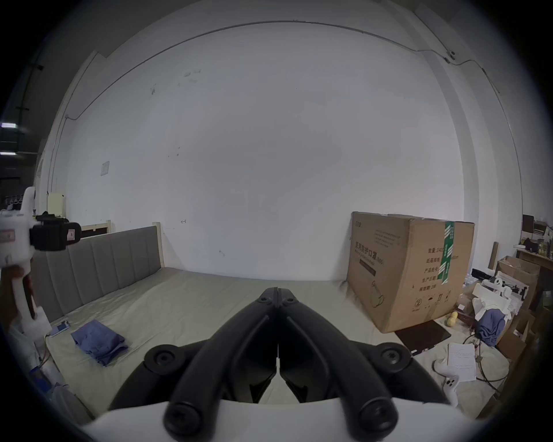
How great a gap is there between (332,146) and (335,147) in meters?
0.025

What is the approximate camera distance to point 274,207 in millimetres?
1098

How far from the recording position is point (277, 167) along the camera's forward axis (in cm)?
107.2

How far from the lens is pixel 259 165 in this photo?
107.9 centimetres

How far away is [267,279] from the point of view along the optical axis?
111.6 centimetres

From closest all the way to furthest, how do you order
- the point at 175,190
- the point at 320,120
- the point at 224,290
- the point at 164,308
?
the point at 164,308 → the point at 224,290 → the point at 320,120 → the point at 175,190

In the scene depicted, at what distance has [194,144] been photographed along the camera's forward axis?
1095 millimetres

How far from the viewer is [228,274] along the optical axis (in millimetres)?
1163

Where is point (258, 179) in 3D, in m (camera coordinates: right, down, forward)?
(-0.122, -0.282, 1.089)

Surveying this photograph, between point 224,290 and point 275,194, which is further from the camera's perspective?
point 275,194

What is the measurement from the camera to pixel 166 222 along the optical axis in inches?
45.94

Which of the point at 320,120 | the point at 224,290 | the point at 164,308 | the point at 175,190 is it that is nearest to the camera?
the point at 164,308

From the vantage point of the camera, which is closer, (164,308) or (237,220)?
(164,308)

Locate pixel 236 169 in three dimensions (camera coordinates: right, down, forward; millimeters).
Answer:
(-275, -361, 1093)

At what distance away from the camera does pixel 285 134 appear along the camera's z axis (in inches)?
41.12

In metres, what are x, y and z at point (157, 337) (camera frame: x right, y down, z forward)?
(-0.468, 0.458, 0.421)

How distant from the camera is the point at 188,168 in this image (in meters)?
1.115

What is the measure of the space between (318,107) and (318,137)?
0.844ft

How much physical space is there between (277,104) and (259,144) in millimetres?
357

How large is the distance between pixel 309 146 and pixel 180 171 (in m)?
1.000

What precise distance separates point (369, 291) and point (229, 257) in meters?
0.936

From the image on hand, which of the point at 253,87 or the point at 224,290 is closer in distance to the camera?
the point at 224,290

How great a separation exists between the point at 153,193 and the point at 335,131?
1.551 m
